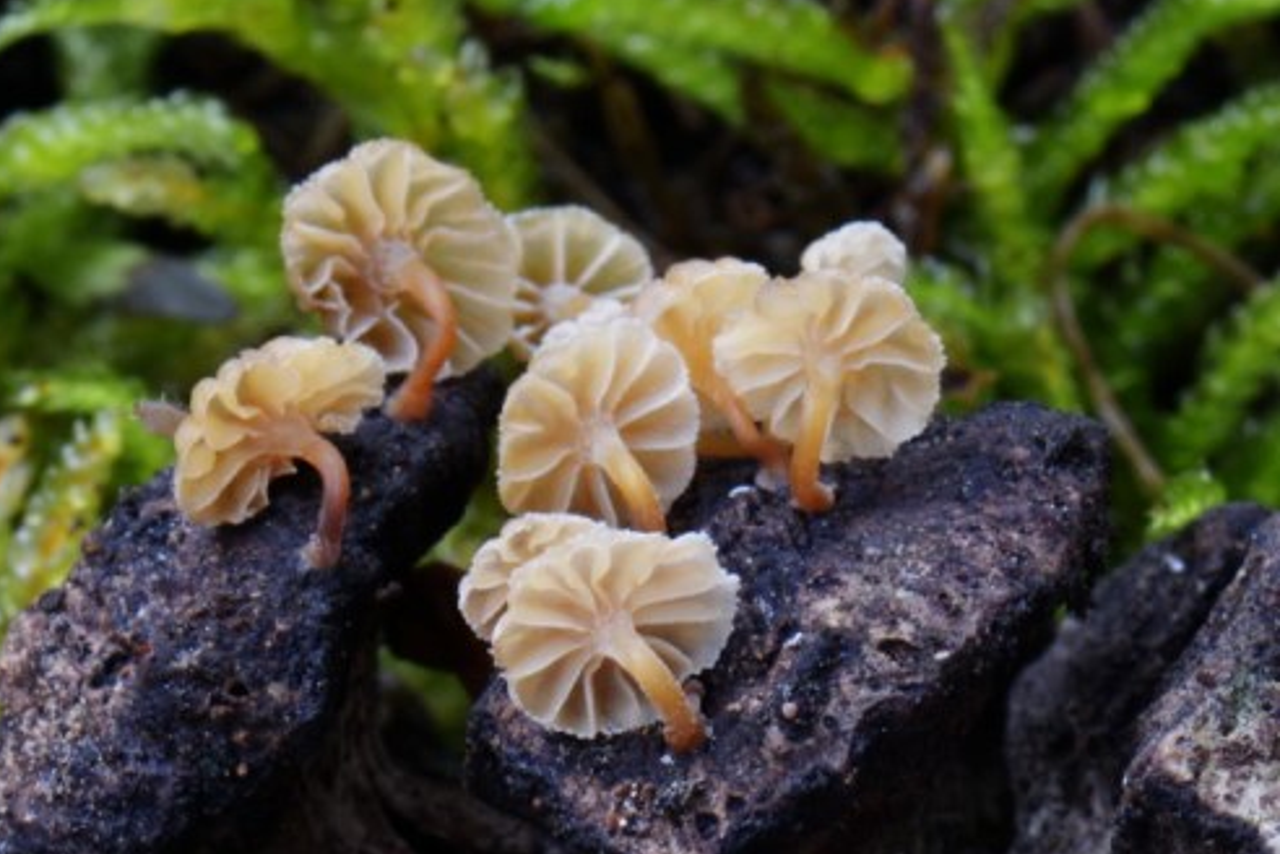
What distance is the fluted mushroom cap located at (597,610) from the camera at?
0.064 meters
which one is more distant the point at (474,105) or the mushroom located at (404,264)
the point at (474,105)
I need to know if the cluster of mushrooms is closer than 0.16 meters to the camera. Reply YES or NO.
YES
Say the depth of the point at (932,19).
0.095 meters
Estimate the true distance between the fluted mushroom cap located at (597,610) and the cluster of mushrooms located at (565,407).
0.006 meters
